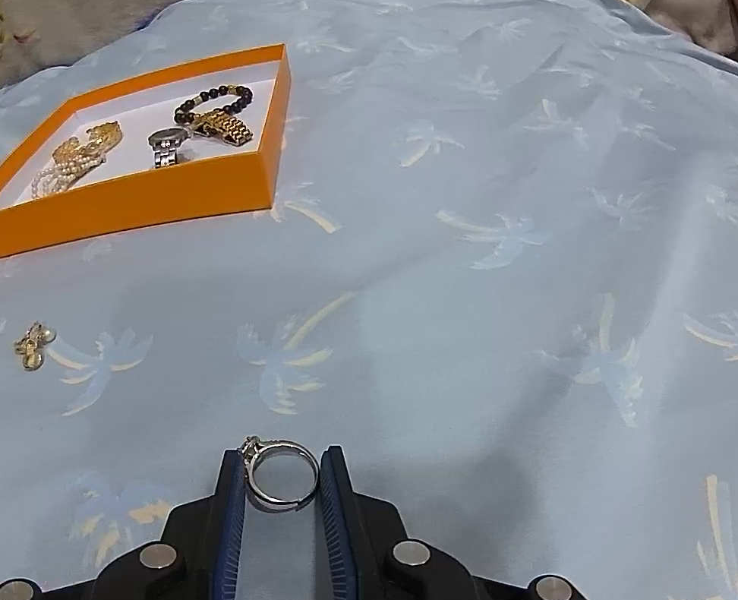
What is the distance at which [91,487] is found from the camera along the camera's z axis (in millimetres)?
121

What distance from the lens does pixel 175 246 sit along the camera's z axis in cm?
20.8

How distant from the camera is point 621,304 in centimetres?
16.1

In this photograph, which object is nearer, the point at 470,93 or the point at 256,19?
the point at 470,93

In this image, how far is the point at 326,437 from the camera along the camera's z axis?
13.4 cm

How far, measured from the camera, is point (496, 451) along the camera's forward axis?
127 mm

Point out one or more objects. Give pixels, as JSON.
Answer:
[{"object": "silver ring", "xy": [252, 450]}]

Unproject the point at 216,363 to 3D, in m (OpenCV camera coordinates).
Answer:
(-0.053, 0.022, 0.156)

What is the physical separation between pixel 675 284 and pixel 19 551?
0.264 meters

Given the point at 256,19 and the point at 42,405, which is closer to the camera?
the point at 42,405

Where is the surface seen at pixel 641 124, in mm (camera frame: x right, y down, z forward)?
(209, -133, 293)

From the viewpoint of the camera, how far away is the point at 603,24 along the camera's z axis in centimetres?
43.5

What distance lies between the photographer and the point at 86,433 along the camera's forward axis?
0.136 m

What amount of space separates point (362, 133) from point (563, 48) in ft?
0.742

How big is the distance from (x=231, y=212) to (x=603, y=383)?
180 mm

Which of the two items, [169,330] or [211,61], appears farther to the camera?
[211,61]

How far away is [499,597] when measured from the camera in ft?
0.235

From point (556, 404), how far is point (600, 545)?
0.046 m
